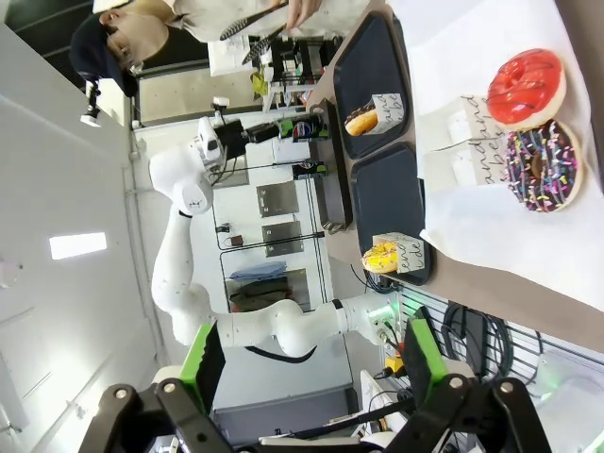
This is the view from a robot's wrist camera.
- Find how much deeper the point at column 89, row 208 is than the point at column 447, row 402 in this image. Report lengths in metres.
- It's 2.54 m deeper.
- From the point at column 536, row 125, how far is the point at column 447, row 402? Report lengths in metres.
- 0.25 m or so.
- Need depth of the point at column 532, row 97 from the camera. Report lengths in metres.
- 0.21 m, roughly.
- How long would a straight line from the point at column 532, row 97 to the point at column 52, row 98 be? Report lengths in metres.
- Roughly 3.02 m in a straight line.
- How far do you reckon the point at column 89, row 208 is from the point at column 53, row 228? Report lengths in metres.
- approx 0.57 m
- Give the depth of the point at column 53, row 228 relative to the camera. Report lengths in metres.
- Estimated at 2.08 m.
